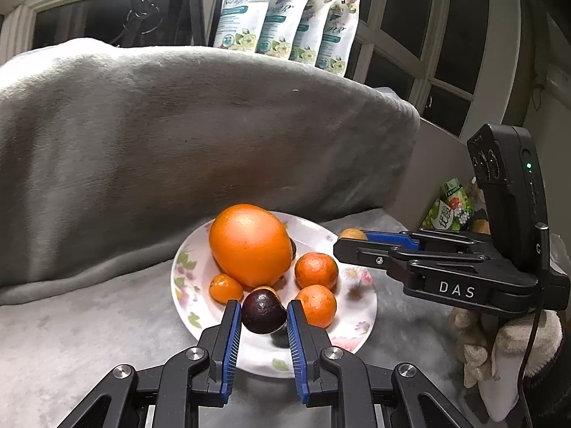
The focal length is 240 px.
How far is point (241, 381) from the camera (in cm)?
15.7
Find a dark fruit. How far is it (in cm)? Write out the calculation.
Pixel: (263, 311)
Edge pixels: (248, 295), (275, 331)
Apparent span = sqrt((275 - 248)**2 + (331 - 295)**2) = 45 px
Physical span ~ 2.3 cm
Distance from the camera = focal length * physical span / apparent span = 240 * 2.3 / 45 = 12.3 cm
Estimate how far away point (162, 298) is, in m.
0.195
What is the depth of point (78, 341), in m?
0.143
